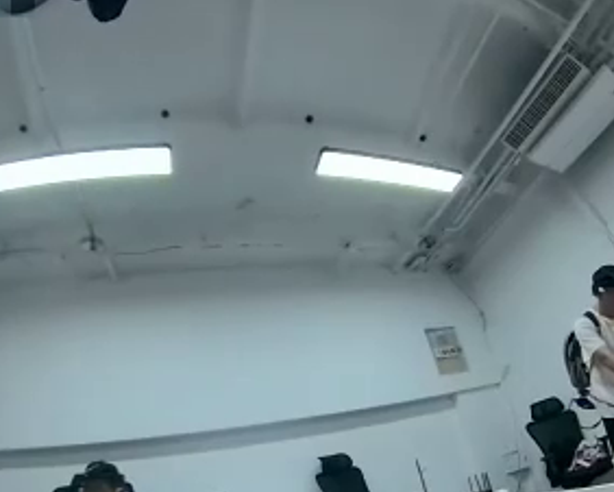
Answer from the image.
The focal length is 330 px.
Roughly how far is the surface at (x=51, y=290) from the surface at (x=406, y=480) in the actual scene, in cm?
374.1 centimetres
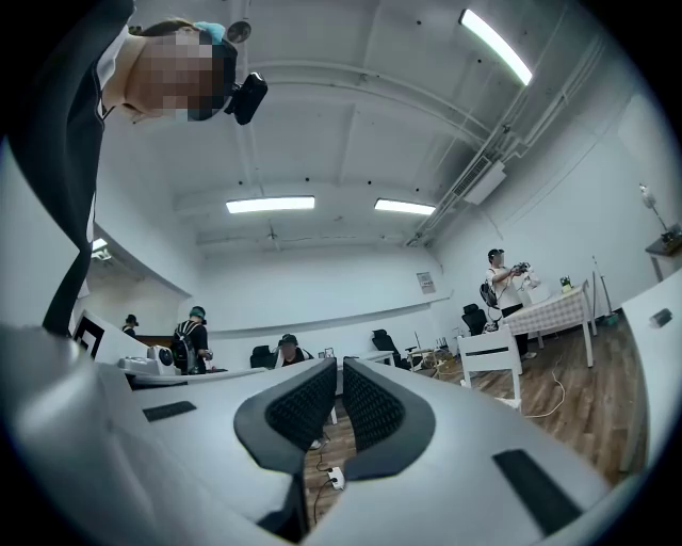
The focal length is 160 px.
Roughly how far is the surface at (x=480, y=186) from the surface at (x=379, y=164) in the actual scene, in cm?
179.3 centimetres
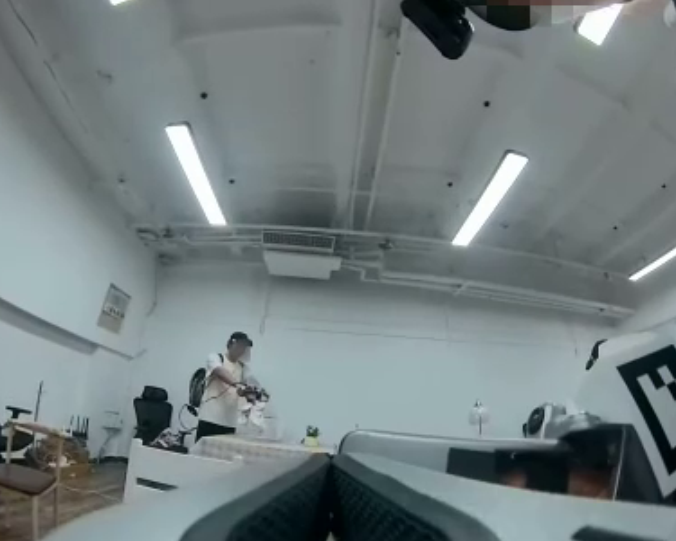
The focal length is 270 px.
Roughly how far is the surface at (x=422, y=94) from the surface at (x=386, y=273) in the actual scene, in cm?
194.5 centimetres
